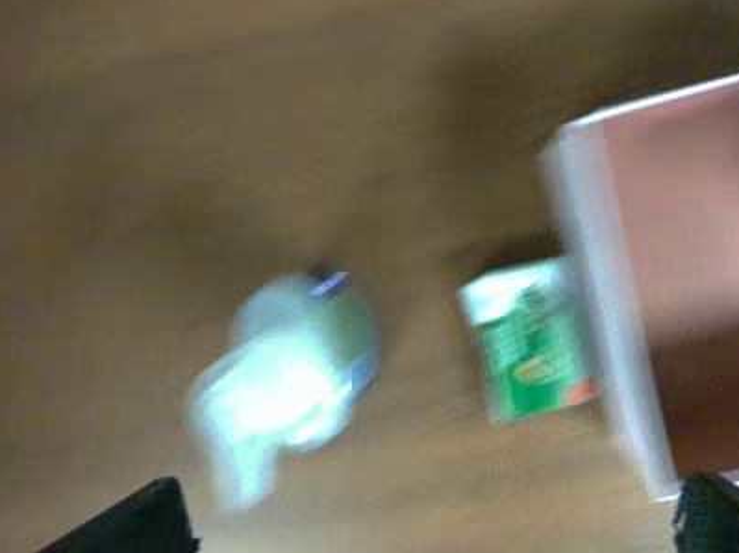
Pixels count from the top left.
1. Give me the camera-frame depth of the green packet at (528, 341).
approx. 13.6 inches
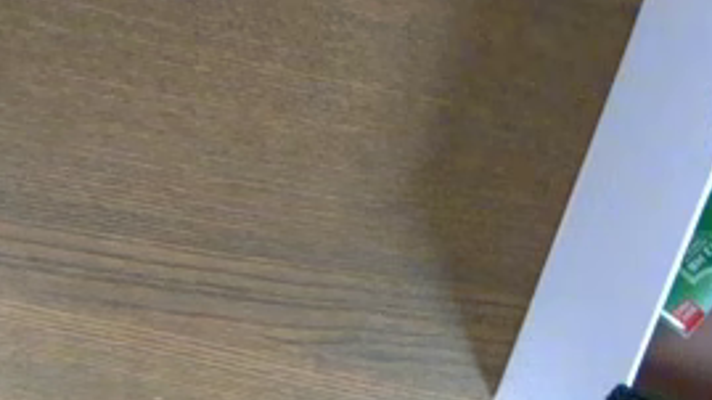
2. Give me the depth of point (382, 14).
approx. 14.4 inches
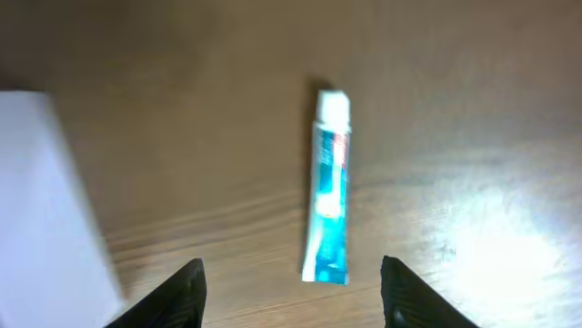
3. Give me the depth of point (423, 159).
approx. 8.5 inches
